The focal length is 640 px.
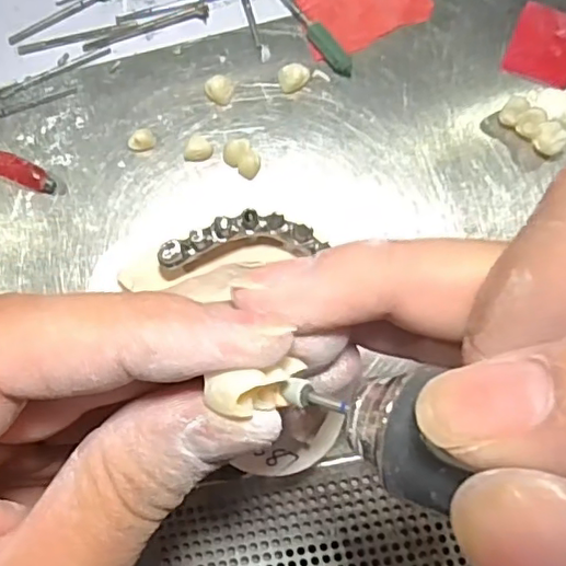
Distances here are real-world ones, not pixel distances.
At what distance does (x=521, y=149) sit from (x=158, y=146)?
121 millimetres

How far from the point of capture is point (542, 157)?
23.0 centimetres

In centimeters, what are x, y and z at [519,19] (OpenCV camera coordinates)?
(7.5, -8.7, 23.7)

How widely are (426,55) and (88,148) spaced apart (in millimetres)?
121

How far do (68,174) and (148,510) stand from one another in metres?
0.143

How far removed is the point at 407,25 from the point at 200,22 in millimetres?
71

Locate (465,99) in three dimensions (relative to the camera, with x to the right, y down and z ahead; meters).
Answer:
(0.058, -0.061, 0.233)

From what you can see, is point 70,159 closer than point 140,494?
No

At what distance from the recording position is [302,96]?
0.230m

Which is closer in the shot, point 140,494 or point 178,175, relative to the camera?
point 140,494

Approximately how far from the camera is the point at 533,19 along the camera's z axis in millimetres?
236

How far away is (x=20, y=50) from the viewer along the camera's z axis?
0.225m

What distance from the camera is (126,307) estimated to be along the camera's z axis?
0.100 m

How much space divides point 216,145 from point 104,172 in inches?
1.59

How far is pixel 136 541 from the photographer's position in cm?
11.3

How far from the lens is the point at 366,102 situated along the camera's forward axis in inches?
9.07

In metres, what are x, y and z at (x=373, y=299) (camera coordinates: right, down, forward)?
(0.014, 0.003, 0.112)

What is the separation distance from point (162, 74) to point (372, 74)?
7.3 cm

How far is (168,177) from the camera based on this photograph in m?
0.221

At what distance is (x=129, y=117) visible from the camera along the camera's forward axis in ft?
0.735

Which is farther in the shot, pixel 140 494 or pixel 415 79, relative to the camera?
pixel 415 79
